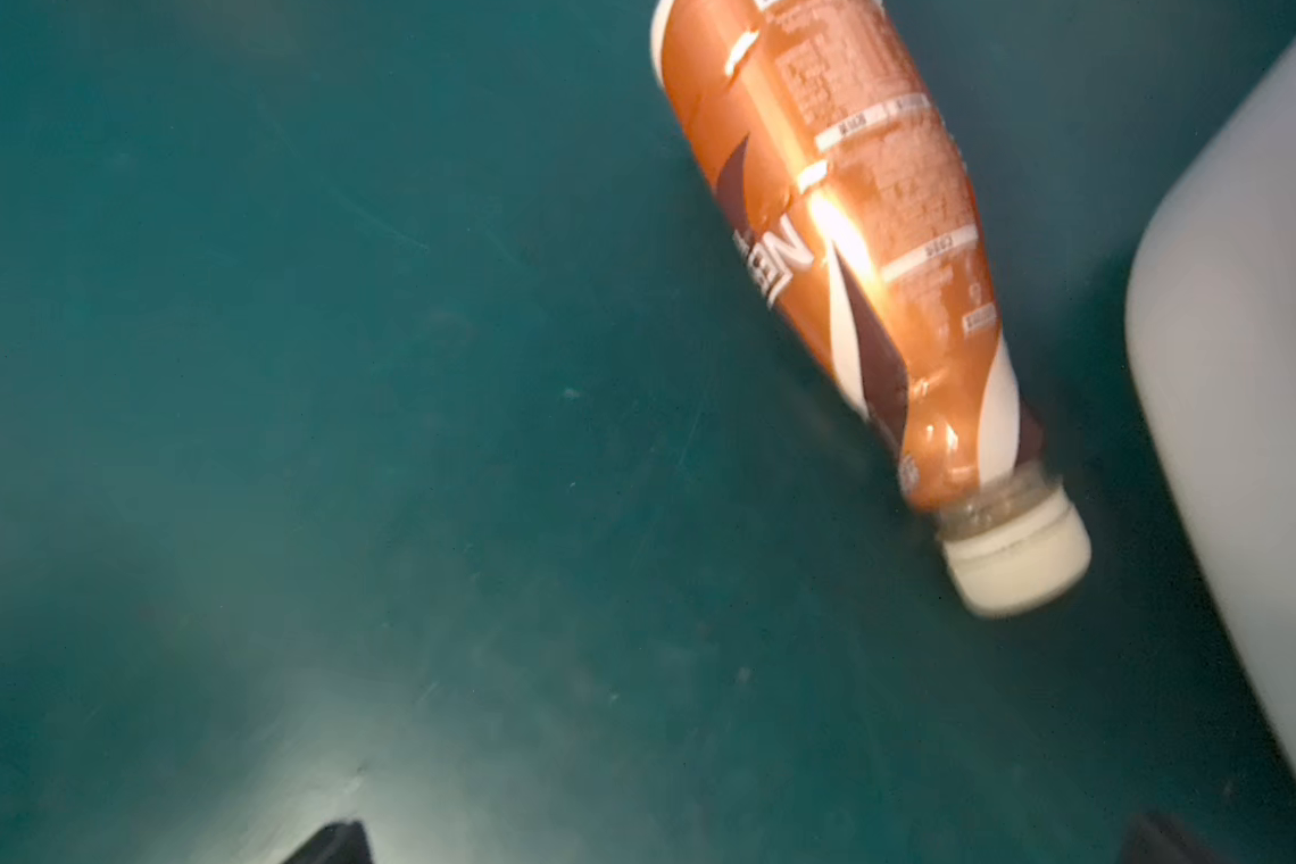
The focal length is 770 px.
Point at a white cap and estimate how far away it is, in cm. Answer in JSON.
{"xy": [1028, 558], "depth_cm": 17.3}
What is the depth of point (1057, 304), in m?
0.221
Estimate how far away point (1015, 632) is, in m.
0.201
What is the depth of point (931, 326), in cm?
17.1
